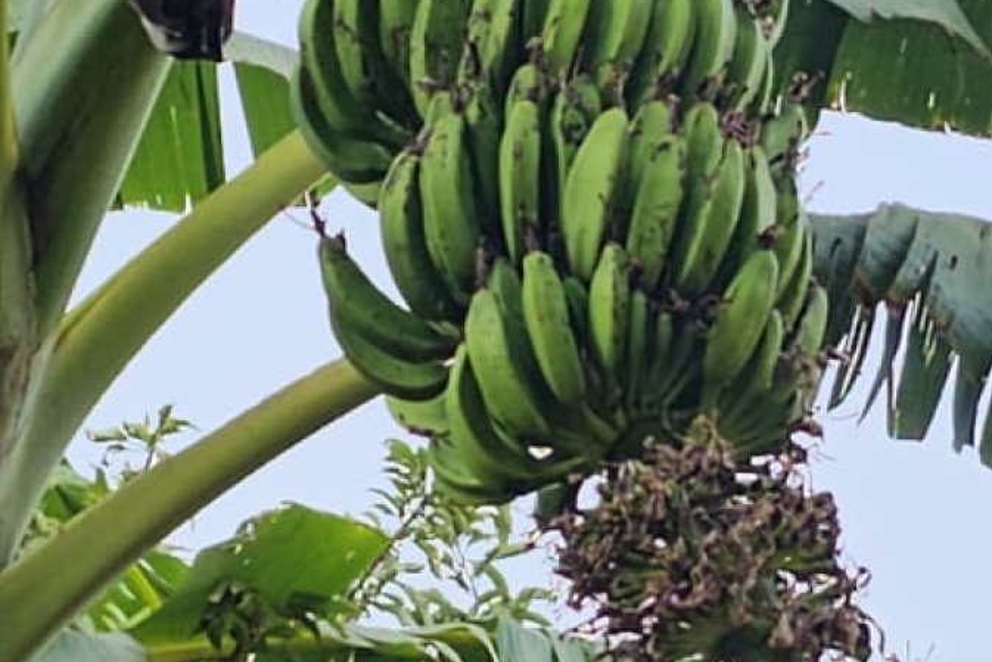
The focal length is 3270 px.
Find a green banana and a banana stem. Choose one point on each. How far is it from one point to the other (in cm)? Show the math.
Green banana: at (450, 196), depth: about 225.4 cm
Banana stem: at (74, 587), depth: about 261.7 cm
Offset across the image: about 42.9 cm
Depth offset = 261.7 - 225.4 = 36.3 cm
Distance = sqrt(offset across the image^2 + depth offset^2) = sqrt(42.9^2 + 36.3^2) = 56.2 cm
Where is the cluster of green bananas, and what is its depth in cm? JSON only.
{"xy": [584, 289], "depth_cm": 222.7}
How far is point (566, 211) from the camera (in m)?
2.24
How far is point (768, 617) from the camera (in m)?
1.99
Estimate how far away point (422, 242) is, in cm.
231.1
